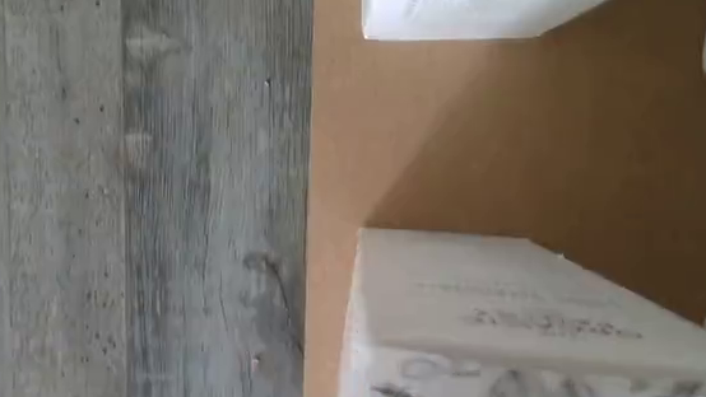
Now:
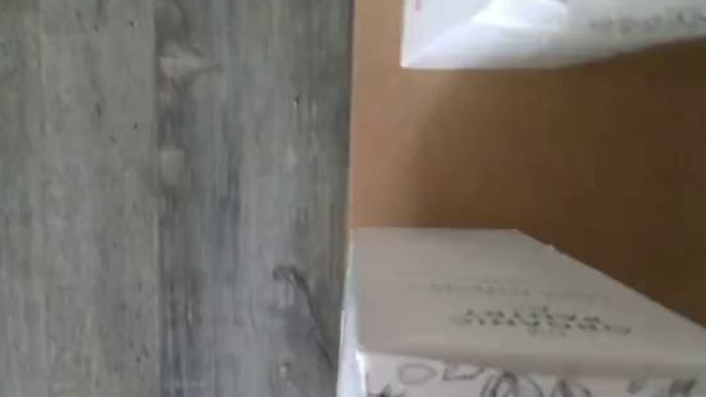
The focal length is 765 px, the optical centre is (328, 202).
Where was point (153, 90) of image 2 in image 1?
[120, 71]
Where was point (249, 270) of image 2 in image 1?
[219, 257]
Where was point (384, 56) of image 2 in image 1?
[345, 28]
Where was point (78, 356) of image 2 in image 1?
[43, 346]
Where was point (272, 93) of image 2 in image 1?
[242, 74]
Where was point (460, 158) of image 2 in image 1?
[427, 133]
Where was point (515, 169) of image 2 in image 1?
[485, 145]
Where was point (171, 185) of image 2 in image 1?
[138, 169]
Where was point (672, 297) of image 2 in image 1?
[654, 281]
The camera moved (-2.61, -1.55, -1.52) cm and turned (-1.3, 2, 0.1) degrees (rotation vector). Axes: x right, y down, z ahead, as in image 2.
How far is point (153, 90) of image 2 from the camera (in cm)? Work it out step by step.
Same point in image 1: (120, 71)
Lens distortion: small
Without the rotation = (120, 71) rotated by (1.3, -2, -0.1) degrees = (90, 52)
Shift in x = 90 - 153 = -63 px
Pixels from centre = 90 - 328 = -238 px
Depth = (focal length * move right - pixels from centre * move ahead) / shift = (765 * (-2.61) - (-238) * (-1.52)) / (-63) = (-1996.65 - 361.76) / (-63) = -2358.41 / (-63) = 37.4 cm
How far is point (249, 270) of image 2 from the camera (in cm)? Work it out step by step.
Same point in image 1: (219, 257)
Lens distortion: small
Without the rotation = (219, 257) rotated by (1.3, -2, -0.1) degrees = (192, 240)
Shift in x = 192 - 249 = -57 px
Pixels from centre = 192 - 328 = -136 px
Depth = (focal length * move right - pixels from centre * move ahead) / shift = (765 * (-2.61) - (-136) * (-1.52)) / (-57) = (-1996.65 - 206.72) / (-57) = -2203.37 / (-57) = 38.7 cm
